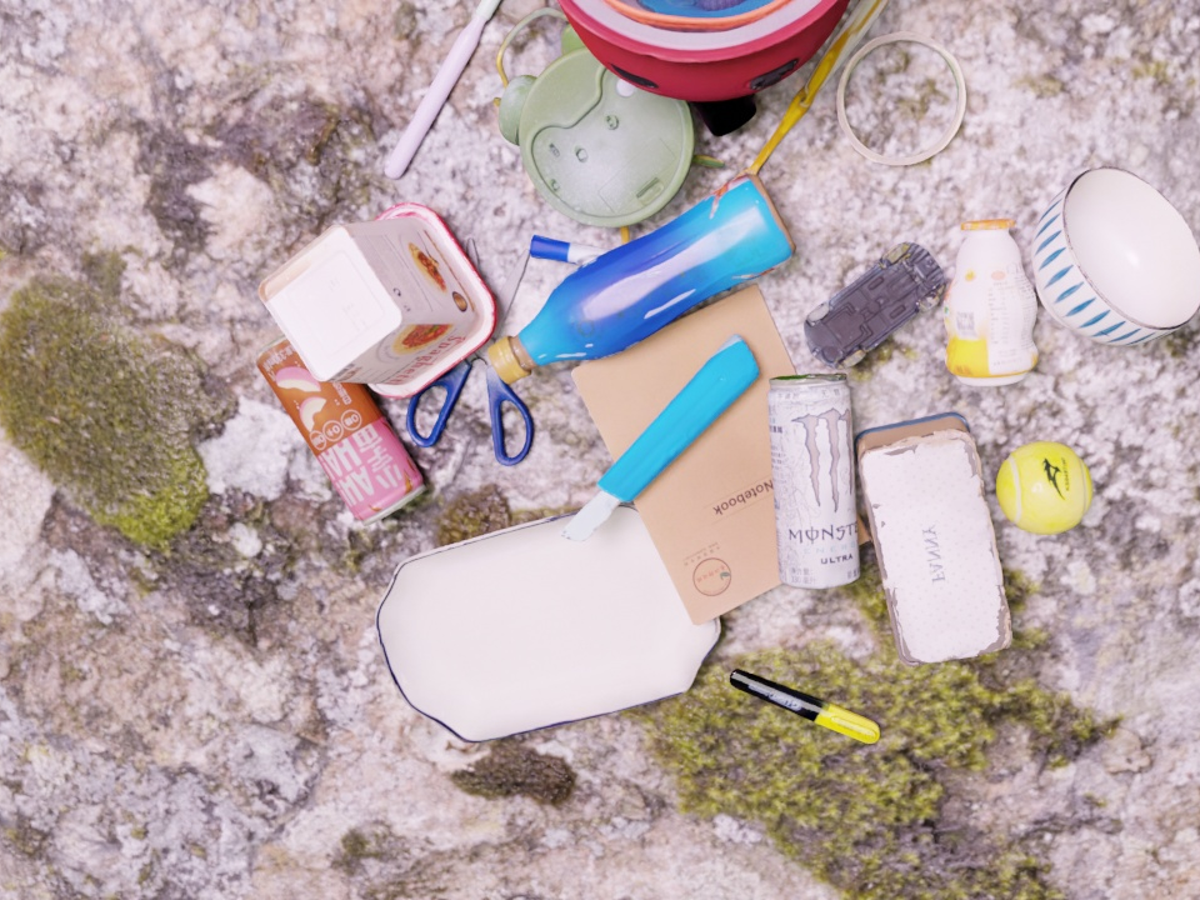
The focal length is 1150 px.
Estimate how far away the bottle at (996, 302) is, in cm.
77.2
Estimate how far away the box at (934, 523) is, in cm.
82.0
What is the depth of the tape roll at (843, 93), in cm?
77.0
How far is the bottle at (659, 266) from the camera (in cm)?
77.4
